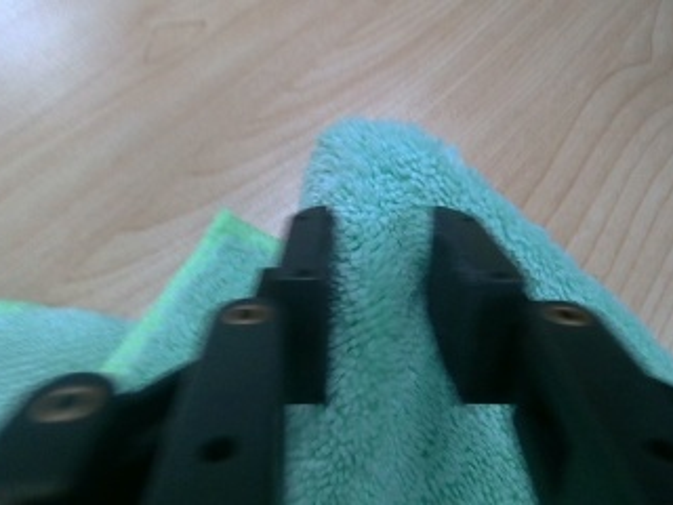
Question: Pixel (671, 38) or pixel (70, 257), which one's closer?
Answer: Should be pixel (70, 257).

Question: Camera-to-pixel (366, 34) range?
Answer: The depth is 20.0 centimeters.

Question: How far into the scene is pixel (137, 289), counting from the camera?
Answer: I'd estimate 14.8 centimeters.

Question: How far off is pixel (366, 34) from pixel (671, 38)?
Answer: Estimated: 15.8 centimeters.

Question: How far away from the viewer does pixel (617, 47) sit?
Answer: Looks like 21.6 centimeters.

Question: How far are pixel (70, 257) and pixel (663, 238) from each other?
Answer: Best guess: 21.8 centimeters.

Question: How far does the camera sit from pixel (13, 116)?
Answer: Looks like 16.7 centimeters.

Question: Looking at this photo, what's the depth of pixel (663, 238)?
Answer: It's about 17.6 centimeters away.

